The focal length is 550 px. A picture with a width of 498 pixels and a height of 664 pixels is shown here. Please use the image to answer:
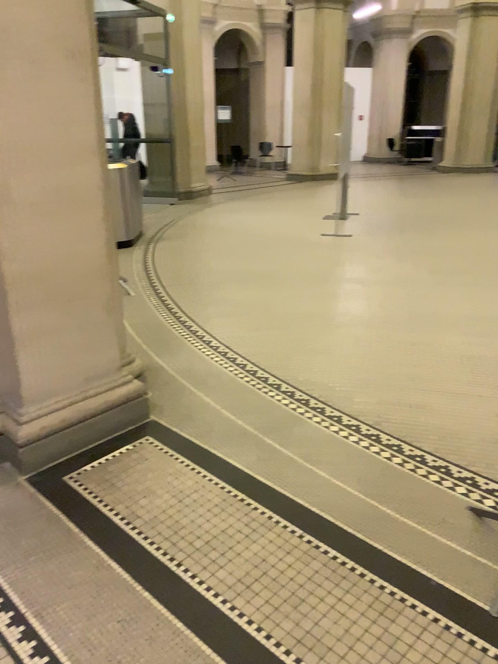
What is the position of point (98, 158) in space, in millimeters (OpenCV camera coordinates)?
(-682, -760, 2516)

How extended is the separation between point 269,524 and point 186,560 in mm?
374

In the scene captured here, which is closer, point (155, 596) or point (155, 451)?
point (155, 596)

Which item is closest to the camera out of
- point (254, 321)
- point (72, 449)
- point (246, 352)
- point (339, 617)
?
point (339, 617)

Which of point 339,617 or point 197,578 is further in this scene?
point 197,578

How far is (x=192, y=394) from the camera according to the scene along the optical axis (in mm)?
3281

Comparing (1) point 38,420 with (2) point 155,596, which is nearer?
(2) point 155,596

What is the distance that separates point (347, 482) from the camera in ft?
8.11

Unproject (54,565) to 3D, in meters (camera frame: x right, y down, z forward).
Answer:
(-0.71, 0.88, 2.01)

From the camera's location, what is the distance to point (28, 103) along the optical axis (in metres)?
2.24

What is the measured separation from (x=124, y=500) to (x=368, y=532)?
102 centimetres

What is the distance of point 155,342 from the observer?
13.3 feet

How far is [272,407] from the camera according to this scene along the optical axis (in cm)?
313

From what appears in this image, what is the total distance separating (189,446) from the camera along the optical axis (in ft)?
9.02

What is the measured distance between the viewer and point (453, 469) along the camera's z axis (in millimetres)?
2539

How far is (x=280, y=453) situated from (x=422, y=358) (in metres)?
1.51

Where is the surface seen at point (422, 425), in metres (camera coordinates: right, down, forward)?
(0.93, 0.53, 2.92)

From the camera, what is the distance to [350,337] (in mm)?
4086

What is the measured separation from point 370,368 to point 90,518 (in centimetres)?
203

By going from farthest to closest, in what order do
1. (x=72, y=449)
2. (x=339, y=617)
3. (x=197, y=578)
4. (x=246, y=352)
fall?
1. (x=246, y=352)
2. (x=72, y=449)
3. (x=197, y=578)
4. (x=339, y=617)

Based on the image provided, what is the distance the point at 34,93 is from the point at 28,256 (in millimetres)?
670

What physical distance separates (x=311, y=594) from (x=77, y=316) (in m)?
1.60

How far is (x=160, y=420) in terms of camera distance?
300cm
